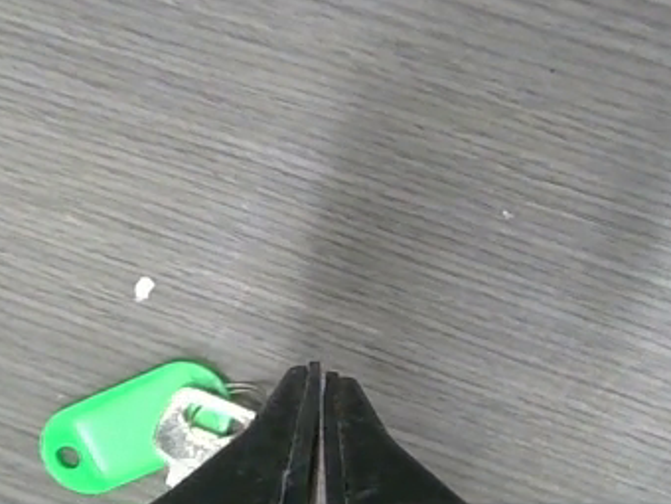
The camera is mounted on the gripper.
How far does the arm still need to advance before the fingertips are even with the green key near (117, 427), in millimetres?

10 mm.

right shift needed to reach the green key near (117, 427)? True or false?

False.

